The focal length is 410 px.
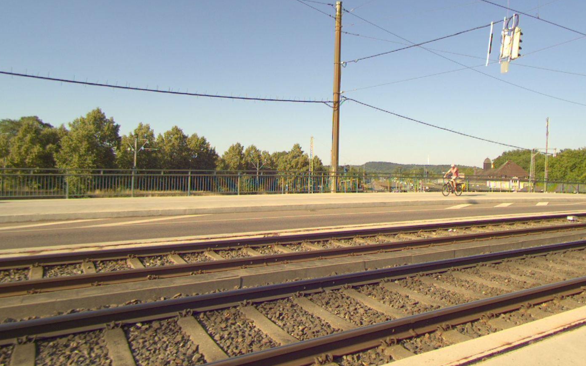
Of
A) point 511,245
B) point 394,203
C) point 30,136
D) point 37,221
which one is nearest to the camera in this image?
point 511,245

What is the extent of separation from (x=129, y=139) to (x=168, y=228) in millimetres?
60002

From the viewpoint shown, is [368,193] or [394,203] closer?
[394,203]

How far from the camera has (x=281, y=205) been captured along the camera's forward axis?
17401 millimetres

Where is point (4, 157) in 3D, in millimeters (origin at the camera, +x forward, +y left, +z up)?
(45610, 31915, 2744)

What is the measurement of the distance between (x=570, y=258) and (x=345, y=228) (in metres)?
4.10

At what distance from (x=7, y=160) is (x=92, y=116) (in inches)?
527

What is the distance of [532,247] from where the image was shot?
24.9ft

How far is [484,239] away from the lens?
315 inches

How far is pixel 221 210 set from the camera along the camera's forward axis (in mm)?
16037

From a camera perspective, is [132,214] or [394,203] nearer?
[132,214]

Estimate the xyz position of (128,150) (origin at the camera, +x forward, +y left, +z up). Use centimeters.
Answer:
(6625, 2637, 505)

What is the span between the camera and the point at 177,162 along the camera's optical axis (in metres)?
74.7

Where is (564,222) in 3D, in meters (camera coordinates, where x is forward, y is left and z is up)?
(10.98, -7.19, -1.00)

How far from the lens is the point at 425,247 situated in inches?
286

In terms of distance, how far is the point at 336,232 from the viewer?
358 inches

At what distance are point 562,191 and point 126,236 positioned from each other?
32.0m

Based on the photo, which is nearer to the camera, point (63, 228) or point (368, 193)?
point (63, 228)

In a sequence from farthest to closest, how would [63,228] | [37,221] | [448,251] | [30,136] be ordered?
[30,136]
[37,221]
[63,228]
[448,251]

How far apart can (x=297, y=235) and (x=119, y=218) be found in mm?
7592

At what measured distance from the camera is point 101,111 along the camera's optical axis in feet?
195

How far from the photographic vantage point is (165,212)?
14987 mm

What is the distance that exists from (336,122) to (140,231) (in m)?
16.6
